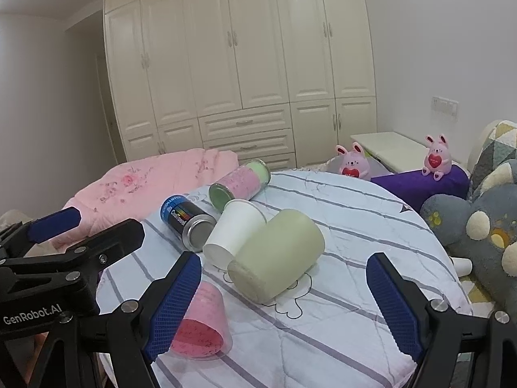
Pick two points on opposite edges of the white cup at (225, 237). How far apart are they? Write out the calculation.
True span ≈ 10.4 cm
Endpoints: (207, 259), (254, 204)
Apparent span = √((254 − 207)² + (259 − 204)²) = 72 px
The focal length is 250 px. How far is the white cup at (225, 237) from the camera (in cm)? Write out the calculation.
Depth = focal length × true span ÷ apparent span = 250 × 10.4 ÷ 72 = 36.1 cm
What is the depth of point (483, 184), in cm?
63.2
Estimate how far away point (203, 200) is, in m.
0.527
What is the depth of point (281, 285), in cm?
25.9
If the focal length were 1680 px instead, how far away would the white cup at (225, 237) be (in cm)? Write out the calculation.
Depth = focal length × true span ÷ apparent span = 1680 × 10.4 ÷ 72 = 242.7 cm
